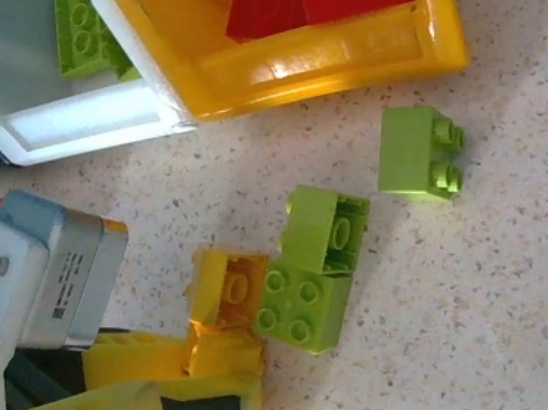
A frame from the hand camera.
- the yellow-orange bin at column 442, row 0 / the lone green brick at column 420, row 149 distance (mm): 51
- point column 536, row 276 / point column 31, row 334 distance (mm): 170
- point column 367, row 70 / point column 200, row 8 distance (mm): 83
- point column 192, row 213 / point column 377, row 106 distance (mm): 108
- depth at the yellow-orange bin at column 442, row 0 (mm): 183
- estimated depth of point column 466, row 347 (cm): 21.7
